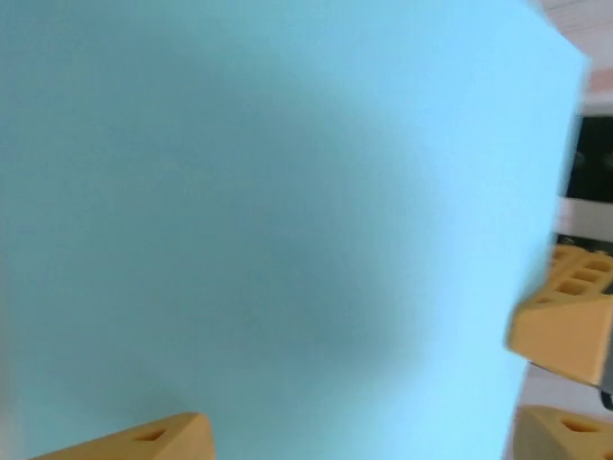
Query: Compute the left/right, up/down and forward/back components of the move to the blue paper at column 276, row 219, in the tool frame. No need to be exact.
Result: 2 centimetres left, 4 centimetres up and 3 centimetres forward
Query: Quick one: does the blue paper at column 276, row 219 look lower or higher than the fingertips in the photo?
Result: higher
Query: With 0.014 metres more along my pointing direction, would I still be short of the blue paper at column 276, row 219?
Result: yes
